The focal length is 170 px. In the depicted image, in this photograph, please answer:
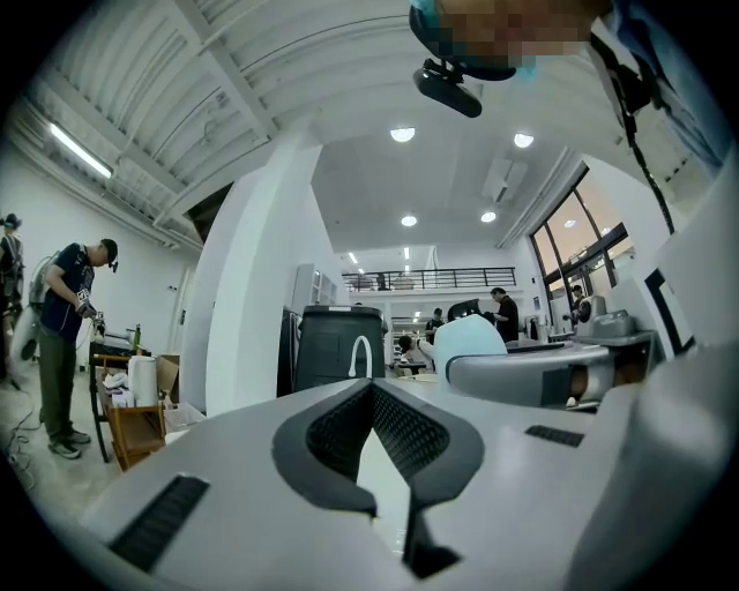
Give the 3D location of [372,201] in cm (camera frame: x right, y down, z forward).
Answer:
(6.7, -319.4, 552.2)

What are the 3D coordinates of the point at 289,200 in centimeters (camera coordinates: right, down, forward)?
(-44.4, -51.8, 83.4)

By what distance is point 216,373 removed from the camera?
0.51m

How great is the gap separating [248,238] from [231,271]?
16.8 cm

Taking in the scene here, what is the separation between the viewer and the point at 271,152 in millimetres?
1174

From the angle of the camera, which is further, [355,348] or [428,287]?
[428,287]

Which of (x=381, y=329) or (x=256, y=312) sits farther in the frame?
(x=381, y=329)

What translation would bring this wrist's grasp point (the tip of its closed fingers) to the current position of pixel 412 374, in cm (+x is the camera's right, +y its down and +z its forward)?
(33.5, 59.5, 120.5)

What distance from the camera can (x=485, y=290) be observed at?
564.9cm

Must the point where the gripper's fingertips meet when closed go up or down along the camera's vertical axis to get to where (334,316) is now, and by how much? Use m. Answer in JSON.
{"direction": "down", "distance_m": 0.082}

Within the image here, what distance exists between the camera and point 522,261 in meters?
5.16

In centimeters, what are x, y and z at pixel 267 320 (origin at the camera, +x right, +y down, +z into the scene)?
(-44.6, 11.1, 68.5)

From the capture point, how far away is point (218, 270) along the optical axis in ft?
4.08

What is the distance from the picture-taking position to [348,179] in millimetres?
4808

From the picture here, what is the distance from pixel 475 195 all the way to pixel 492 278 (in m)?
3.09

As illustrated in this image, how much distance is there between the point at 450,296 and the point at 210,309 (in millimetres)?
6353

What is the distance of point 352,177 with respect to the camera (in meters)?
4.73

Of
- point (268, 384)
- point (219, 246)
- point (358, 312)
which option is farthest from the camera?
point (219, 246)

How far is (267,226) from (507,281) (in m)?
7.53

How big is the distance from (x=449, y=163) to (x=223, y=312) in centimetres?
581.9

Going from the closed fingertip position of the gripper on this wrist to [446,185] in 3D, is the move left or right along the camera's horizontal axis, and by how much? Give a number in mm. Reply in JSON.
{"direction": "right", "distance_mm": 2358}

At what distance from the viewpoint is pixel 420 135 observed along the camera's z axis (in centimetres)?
340.3

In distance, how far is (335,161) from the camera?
13.939 ft

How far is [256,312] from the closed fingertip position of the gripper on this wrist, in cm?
69.7

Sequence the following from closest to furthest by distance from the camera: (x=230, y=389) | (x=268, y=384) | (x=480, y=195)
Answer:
(x=230, y=389) < (x=268, y=384) < (x=480, y=195)

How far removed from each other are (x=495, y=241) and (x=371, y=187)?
5392 mm

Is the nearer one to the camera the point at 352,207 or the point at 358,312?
the point at 358,312
